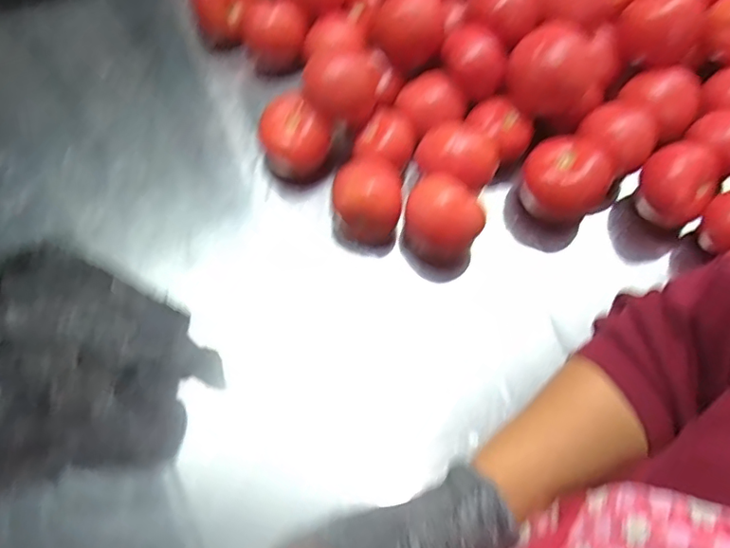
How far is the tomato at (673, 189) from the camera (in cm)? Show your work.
Opposite edges: (678, 140), (678, 228)
Physical size ≈ 8.2 cm
Apparent size = 228 − 140 = 88 px
Focal length ≈ 550 px
Depth = focal length × physical size / apparent size = 550 × 8.2 / 88 = 51.2 cm
